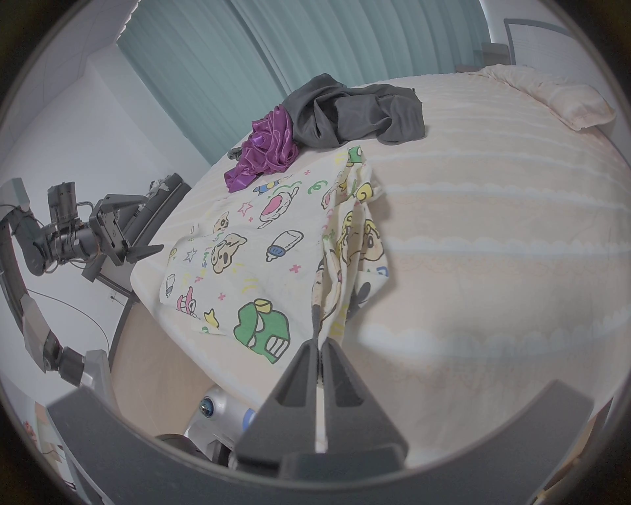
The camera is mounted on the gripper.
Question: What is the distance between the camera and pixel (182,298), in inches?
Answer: 6 inches.

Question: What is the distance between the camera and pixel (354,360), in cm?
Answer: 10 centimetres.

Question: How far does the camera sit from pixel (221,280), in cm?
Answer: 14 centimetres.

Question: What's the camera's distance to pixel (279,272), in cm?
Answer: 12 centimetres.

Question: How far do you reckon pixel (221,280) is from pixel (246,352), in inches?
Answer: 3 inches.

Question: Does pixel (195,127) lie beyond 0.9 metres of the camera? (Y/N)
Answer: Y.

